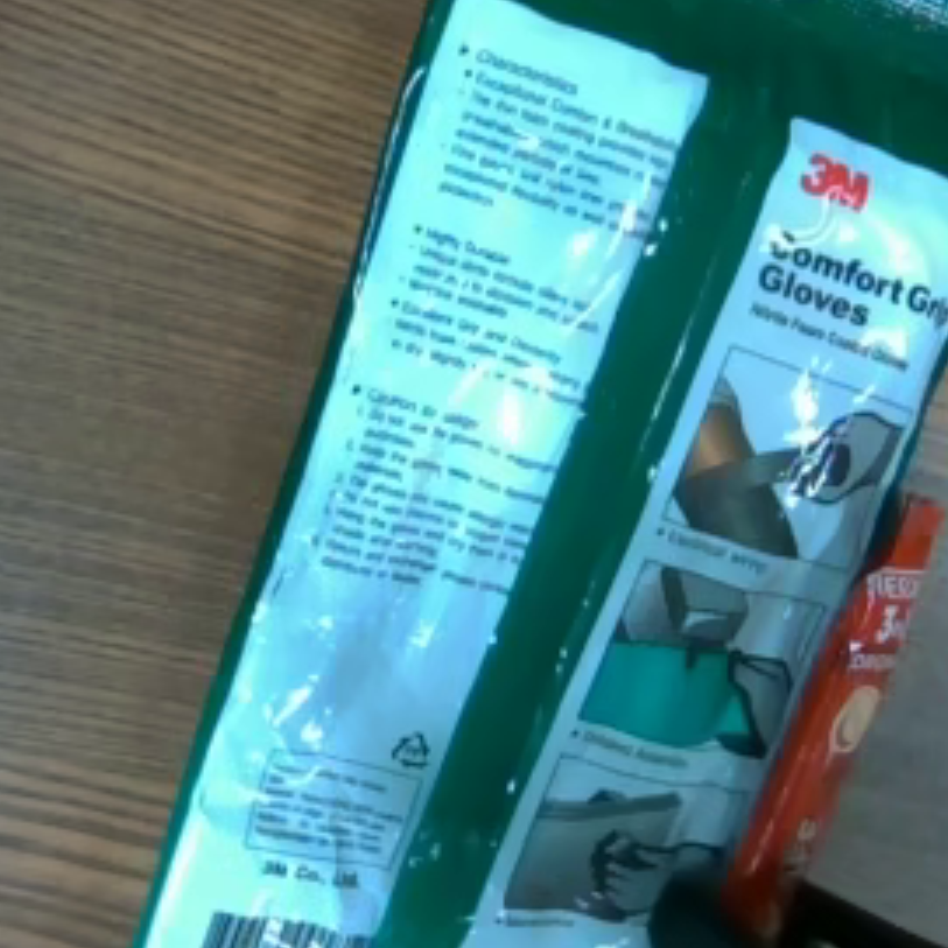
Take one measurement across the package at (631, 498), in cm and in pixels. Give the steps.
True size ~ 12.5 cm
Endpoints: (319, 381), (850, 580)
Size in the image = sqrt((850 - 319)**2 + (580 - 381)**2) = 567 px
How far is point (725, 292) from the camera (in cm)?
22.9
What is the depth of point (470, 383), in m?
0.229
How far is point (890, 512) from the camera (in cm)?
24.9
